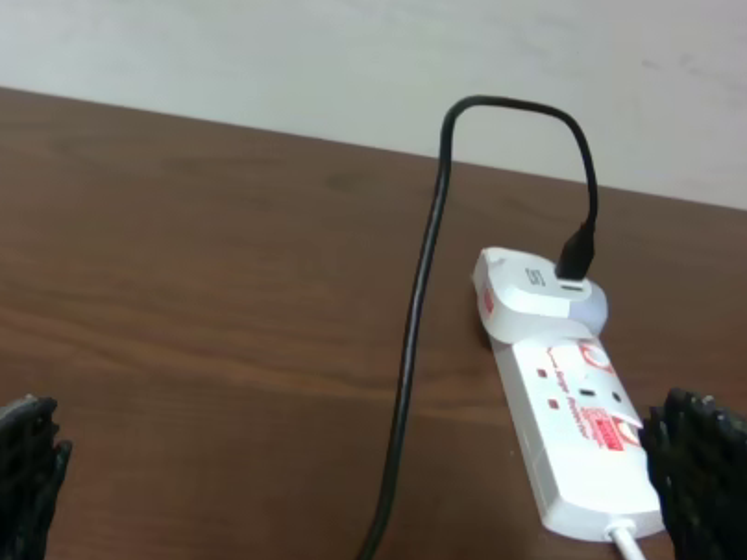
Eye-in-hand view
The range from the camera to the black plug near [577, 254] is 35.1 centimetres.
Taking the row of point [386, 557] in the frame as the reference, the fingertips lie above it.
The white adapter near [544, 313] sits 34.1 centimetres from the camera.
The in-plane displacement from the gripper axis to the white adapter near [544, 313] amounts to 11.5 centimetres right and 11.2 centimetres down.
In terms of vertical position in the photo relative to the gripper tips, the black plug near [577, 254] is further up.
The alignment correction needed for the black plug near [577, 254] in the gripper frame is 13.7 centimetres right and 8.5 centimetres down.
